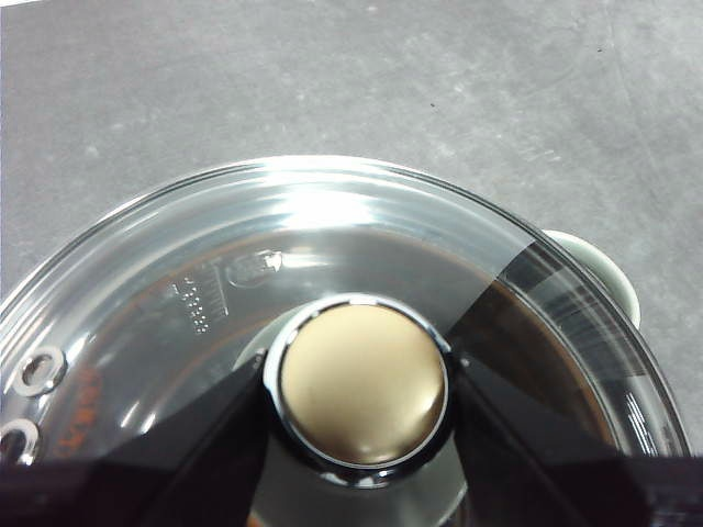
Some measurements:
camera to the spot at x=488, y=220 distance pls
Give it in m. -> 0.188 m.
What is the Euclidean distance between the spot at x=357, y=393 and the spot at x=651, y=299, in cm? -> 34.3 cm.
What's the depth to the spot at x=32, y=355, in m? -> 0.153 m.
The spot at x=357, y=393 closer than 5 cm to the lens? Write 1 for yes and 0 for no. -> 0
